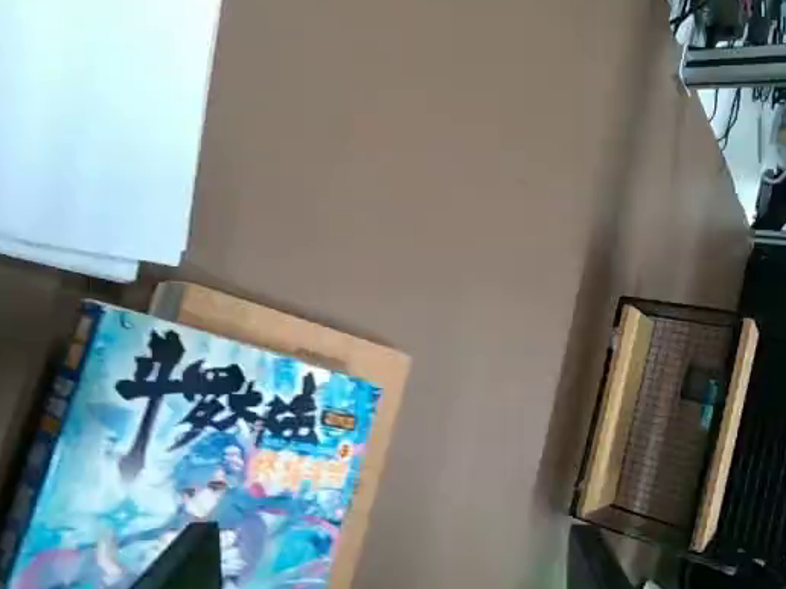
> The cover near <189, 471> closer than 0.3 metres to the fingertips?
yep
